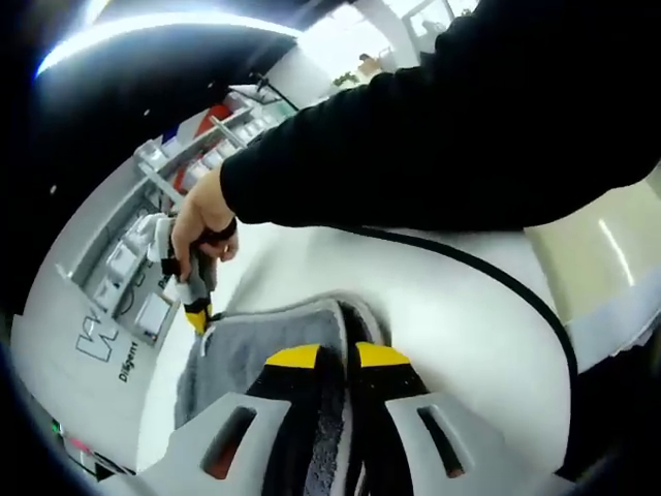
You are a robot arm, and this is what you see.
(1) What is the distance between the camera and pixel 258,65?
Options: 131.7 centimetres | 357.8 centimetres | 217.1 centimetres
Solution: 357.8 centimetres
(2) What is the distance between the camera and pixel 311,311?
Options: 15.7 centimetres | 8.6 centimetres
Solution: 15.7 centimetres
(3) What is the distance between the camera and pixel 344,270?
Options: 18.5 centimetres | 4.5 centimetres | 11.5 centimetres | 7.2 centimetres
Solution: 18.5 centimetres
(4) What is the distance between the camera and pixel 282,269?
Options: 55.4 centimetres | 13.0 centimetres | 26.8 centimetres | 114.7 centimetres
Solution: 26.8 centimetres
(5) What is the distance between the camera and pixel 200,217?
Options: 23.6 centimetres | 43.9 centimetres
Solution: 23.6 centimetres
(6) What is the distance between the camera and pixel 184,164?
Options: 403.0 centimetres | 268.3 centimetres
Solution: 268.3 centimetres
